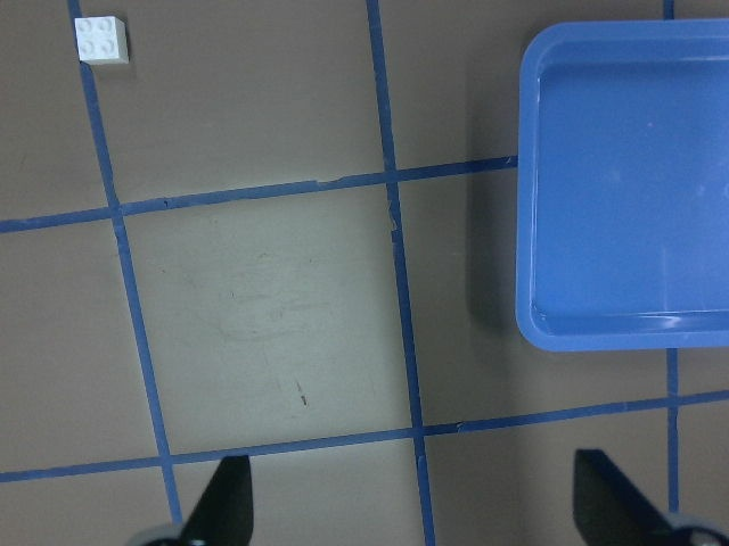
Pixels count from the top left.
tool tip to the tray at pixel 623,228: 38.2 centimeters
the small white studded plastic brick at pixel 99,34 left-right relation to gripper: left
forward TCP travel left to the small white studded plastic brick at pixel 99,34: 28.1 centimeters
